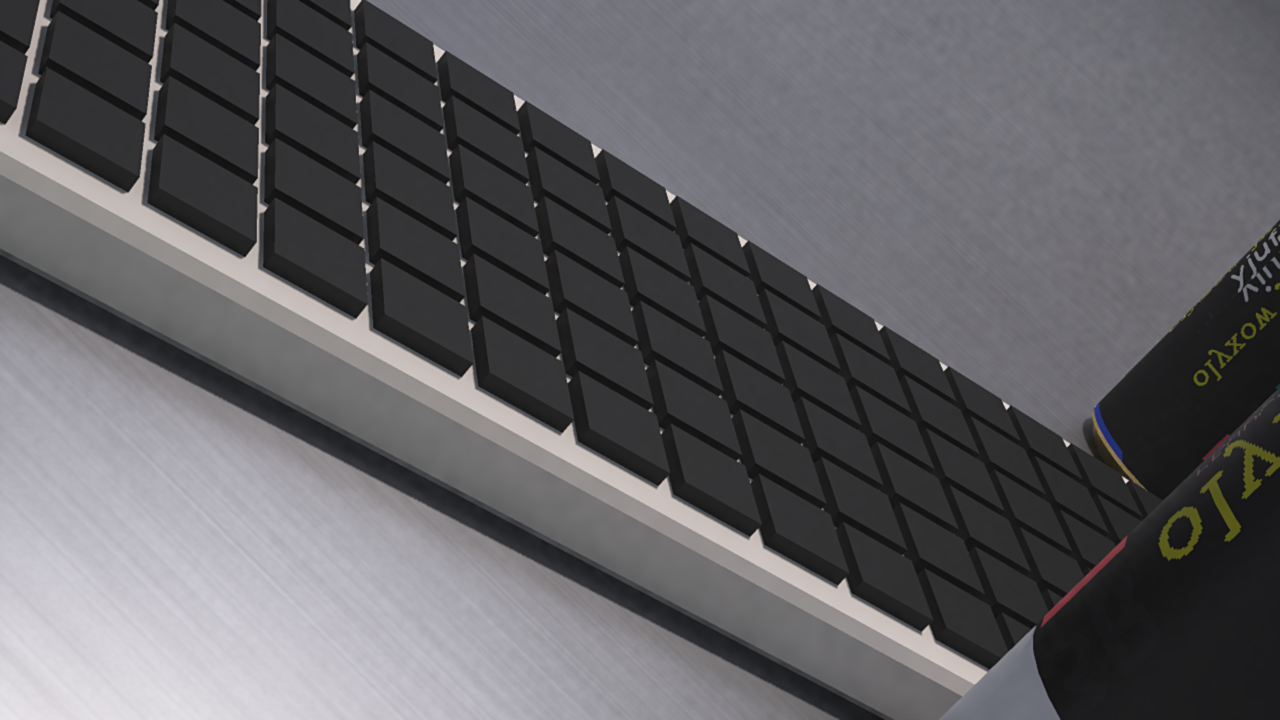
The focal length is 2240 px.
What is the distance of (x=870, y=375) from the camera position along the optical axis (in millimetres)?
448

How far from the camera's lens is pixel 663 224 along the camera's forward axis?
0.438 meters

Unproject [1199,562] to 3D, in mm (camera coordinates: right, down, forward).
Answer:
(77, 28, 309)

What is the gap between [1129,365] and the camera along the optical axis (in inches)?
25.86

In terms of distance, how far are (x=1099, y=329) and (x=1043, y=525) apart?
0.749 feet

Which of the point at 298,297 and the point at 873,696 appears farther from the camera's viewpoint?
the point at 873,696

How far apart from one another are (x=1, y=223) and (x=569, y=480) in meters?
0.091

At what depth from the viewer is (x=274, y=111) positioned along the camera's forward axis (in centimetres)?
35.8

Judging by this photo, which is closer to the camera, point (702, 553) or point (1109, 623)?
point (1109, 623)

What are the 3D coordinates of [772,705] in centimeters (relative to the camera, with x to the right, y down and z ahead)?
(2.1, 5.5, 35.5)

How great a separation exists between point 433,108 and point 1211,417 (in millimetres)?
236

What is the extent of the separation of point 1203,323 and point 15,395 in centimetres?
34.9

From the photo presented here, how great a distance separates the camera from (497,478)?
33.6 cm

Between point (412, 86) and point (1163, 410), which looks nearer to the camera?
point (412, 86)

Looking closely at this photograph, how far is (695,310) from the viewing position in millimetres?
412

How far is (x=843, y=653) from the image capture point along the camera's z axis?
365 mm

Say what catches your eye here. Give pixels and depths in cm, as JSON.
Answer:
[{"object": "keyboard", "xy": [541, 333], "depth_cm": 36.0}]

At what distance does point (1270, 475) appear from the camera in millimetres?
305
